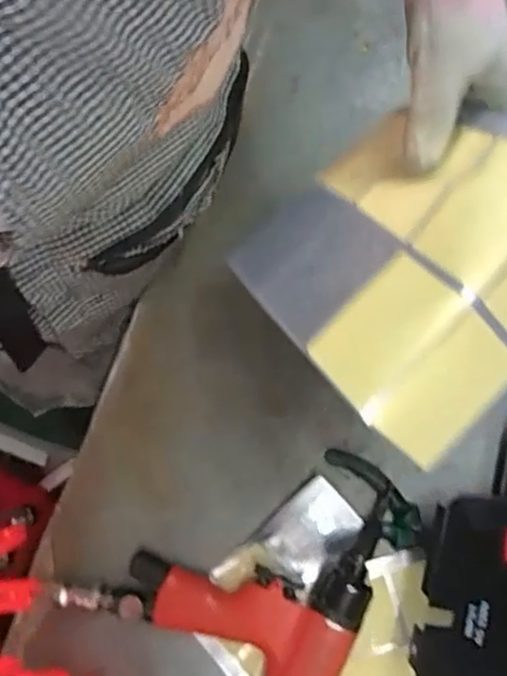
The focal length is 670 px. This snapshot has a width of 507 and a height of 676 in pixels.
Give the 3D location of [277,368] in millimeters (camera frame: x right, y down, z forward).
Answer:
(23, 23, 603)

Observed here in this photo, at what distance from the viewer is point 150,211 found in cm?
44.0

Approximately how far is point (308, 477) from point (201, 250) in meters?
0.222

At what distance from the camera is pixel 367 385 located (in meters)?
0.312

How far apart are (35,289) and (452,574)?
34.9 cm

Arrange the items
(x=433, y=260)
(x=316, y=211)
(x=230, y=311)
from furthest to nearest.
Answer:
(x=230, y=311) → (x=316, y=211) → (x=433, y=260)

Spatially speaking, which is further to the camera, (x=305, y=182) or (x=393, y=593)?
(x=305, y=182)

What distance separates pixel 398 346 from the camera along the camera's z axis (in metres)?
0.311

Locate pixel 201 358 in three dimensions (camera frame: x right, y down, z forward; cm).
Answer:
(-4.4, 1.4, 60.5)

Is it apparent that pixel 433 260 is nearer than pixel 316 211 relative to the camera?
Yes

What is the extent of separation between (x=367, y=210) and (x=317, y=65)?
37.6 centimetres

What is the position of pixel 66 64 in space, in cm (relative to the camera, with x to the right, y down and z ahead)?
(-6.1, -9.1, 21.5)

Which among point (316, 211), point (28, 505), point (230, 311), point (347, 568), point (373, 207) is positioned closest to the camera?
point (373, 207)

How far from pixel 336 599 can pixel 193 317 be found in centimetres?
25.9

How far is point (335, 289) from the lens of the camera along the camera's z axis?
1.139ft

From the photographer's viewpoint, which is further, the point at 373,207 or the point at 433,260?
the point at 373,207

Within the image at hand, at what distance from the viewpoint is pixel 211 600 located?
1.775 ft

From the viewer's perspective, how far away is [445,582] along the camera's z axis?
48.8 cm

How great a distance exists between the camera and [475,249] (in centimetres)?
30.6

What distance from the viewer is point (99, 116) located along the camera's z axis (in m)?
0.239

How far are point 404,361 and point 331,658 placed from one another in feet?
1.010

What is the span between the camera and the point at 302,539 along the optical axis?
1.840ft

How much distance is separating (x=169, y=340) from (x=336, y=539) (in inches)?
8.67
